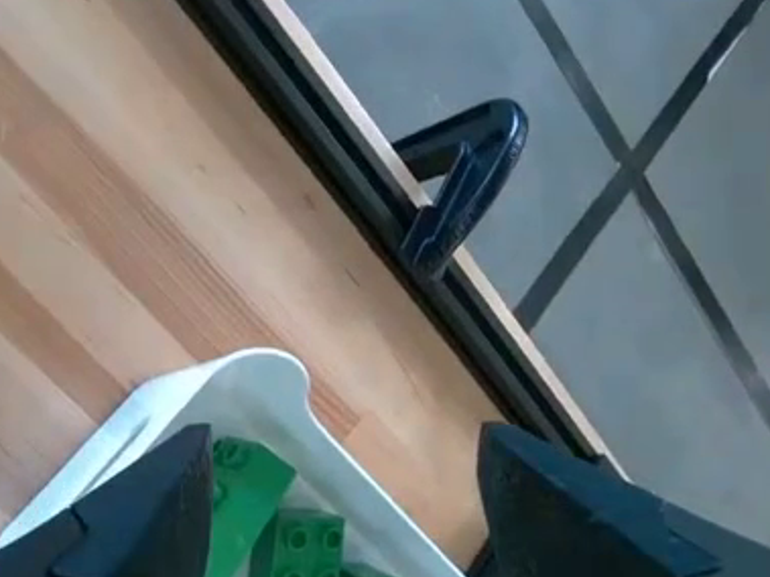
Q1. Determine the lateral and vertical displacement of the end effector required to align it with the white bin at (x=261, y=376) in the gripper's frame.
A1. 19 millimeters left and 28 millimeters down

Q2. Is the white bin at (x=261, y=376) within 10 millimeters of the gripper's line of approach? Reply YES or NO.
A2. NO

